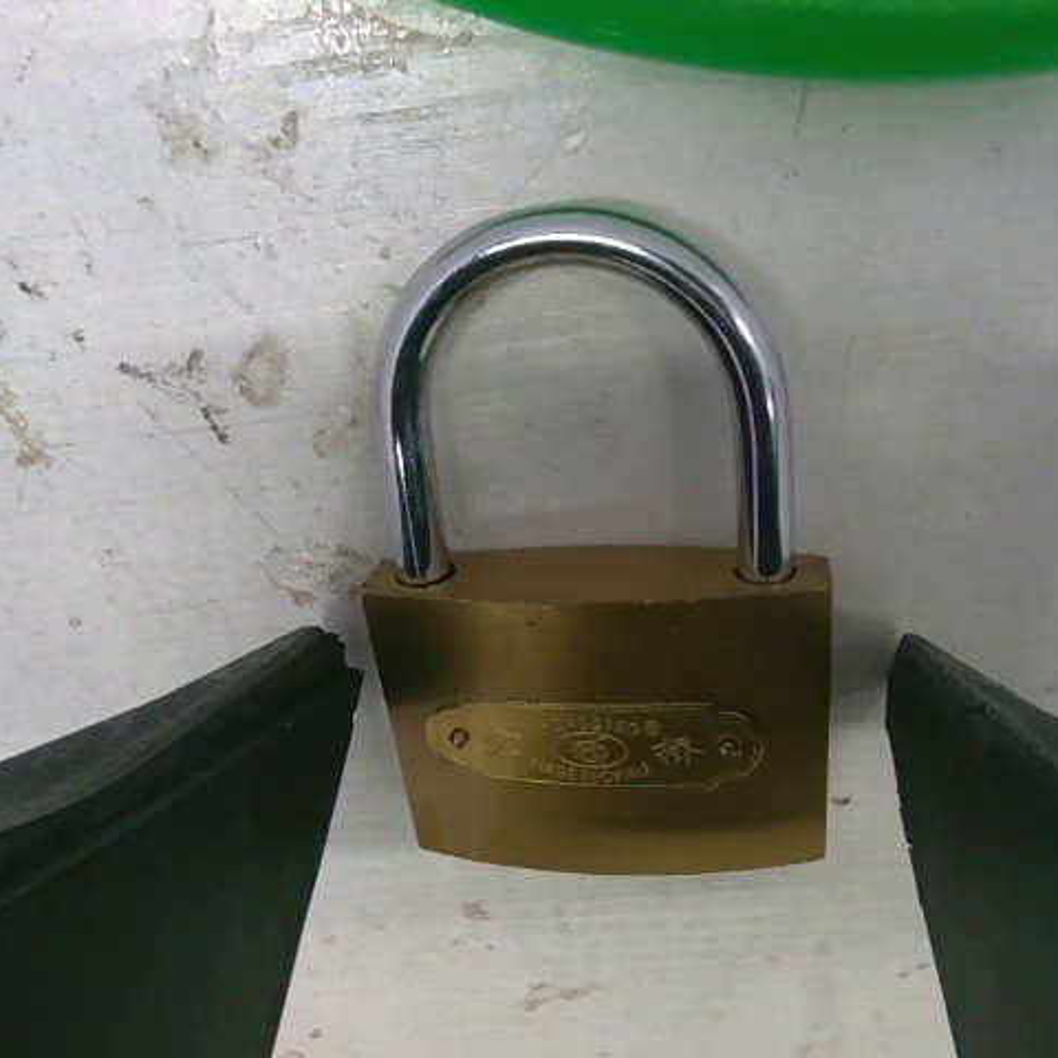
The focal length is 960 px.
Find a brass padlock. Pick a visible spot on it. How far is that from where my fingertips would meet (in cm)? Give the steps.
Where the fingertips would meet: at (610, 649), depth ~ 14.9 cm
Brass padlock: at (605, 673), depth ~ 13.5 cm
Ahead = object depth - fingertip depth = 13.5 - 14.9 = -1.4 cm
Right of the fingertips ~ 0.0 cm
Down from the fingertips ~ 0.2 cm
Straight-line distance = sqrt(ahead**2 + right**2 + down**2) = sqrt((-1.4)**2 + 0.0**2 + 0.2**2) = 1.4 cm
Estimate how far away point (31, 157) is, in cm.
12.1
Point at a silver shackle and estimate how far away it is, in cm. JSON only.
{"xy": [560, 232], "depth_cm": 12.2}
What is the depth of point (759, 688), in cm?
13.7
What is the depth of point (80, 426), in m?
0.138
